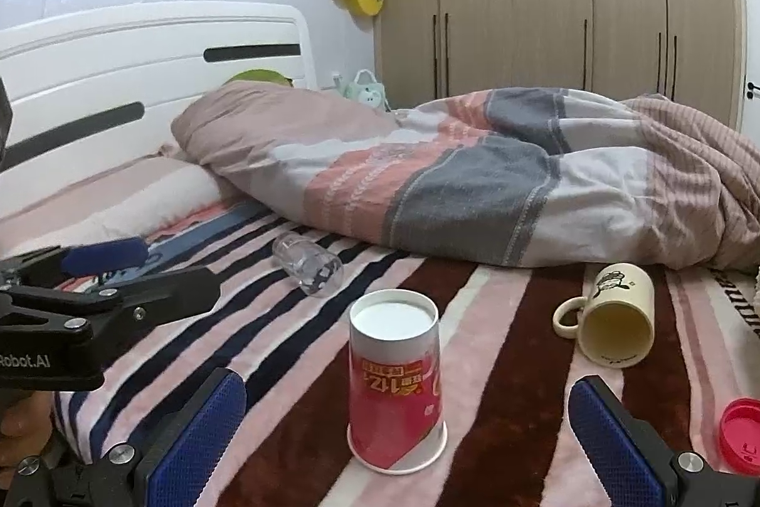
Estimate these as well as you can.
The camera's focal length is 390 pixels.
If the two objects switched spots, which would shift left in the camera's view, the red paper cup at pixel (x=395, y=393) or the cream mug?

the cream mug

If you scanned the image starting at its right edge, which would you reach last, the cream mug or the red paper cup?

the red paper cup

